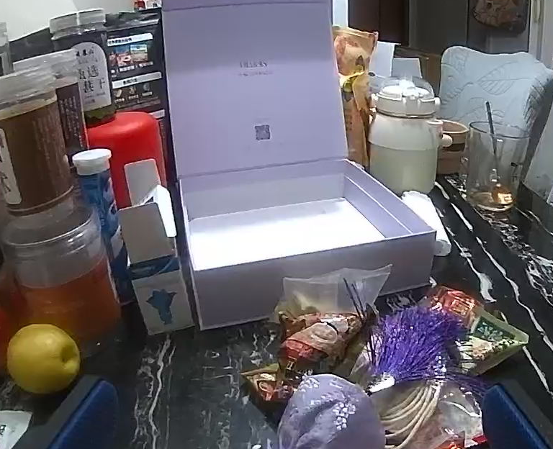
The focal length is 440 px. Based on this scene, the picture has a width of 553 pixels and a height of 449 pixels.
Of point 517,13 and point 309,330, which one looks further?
point 517,13

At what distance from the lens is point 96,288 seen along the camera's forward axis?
32.7cm

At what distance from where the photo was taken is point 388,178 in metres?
0.578

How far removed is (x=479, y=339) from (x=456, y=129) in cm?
48.0

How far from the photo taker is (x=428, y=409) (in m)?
0.238

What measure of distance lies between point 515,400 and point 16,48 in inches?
21.26

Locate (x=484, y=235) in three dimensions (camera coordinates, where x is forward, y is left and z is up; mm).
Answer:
(496, -253, -11)

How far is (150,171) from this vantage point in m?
0.417

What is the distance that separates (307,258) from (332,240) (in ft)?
0.440

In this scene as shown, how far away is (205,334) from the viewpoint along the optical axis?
35.9 cm

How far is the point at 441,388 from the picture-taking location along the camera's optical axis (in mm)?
245

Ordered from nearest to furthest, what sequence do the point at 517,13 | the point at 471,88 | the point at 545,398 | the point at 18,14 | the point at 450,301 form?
the point at 545,398 < the point at 450,301 < the point at 18,14 < the point at 471,88 < the point at 517,13

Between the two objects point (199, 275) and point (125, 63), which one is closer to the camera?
point (199, 275)

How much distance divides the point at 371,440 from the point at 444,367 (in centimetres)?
6.8

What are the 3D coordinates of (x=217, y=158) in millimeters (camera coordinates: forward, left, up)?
(540, 73, 82)

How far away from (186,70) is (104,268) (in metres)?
0.294

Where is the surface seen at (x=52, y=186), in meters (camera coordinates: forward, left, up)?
(0.302, 0.168, 0.030)

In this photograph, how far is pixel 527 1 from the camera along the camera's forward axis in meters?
1.791

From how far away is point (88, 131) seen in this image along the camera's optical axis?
0.398 metres

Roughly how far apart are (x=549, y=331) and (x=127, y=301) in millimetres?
391

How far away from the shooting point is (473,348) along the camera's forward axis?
29.8cm

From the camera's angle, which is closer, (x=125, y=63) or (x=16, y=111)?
(x=16, y=111)

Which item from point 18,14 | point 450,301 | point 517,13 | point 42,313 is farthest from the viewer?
point 517,13
